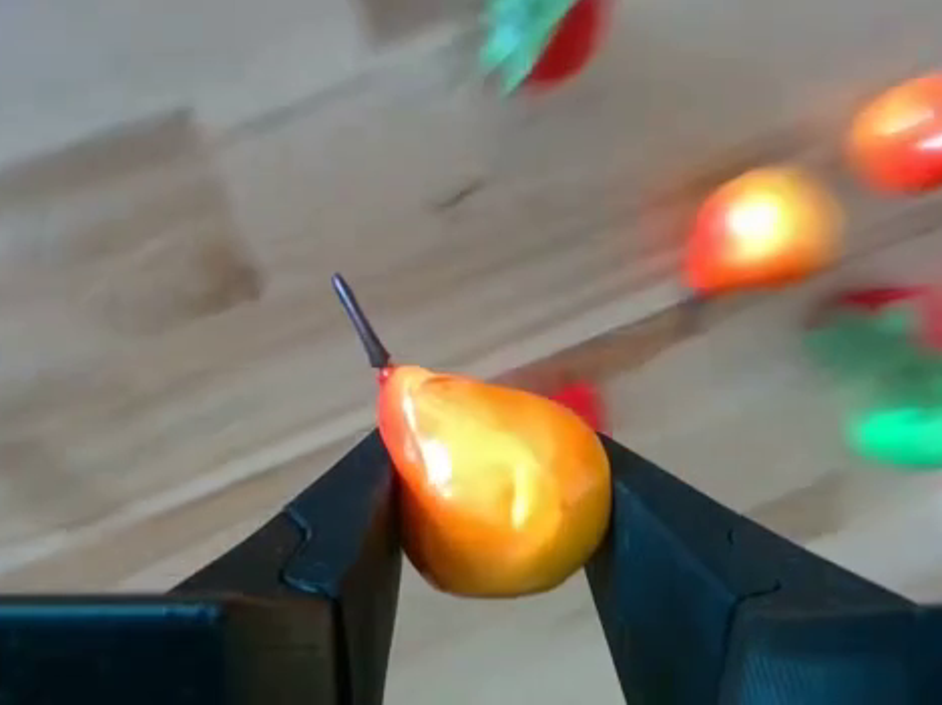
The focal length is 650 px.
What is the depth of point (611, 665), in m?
0.245
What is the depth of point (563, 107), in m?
0.153
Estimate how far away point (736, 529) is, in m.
0.069
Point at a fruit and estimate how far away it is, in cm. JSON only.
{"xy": [503, 466], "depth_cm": 7.8}
